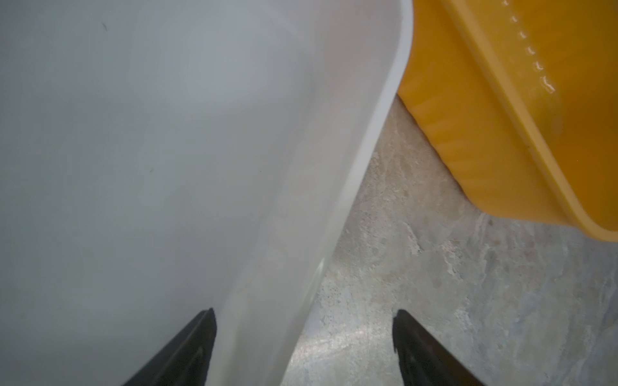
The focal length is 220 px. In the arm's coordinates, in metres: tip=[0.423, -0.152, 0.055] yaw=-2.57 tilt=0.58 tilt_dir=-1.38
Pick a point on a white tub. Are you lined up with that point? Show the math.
White tub: pixel (191, 121)
Where the gripper would land: (286, 291)
Error right in the image ≈ -0.054 m
Error up in the image ≈ 0.092 m
Image right, in the arm's axes = (cos(yaw), sin(yaw)) = (cos(-2.57), sin(-2.57)) = (-0.841, -0.541)
Image up, in the arm's axes = (-sin(yaw), cos(yaw)) = (0.541, -0.841)
Move = error right × image right + error up × image up = -0.054 × (-0.841, -0.541) + 0.092 × (0.541, -0.841) = (0.095, -0.048) m
Goal = tip + move = (0.423, -0.152) + (0.095, -0.048) = (0.518, -0.200) m
Length of the move = √(0.095² + (-0.048)²) = 0.106 m
Lined up (within 0.02 m)? 0.106 ≥ 0.02, so no
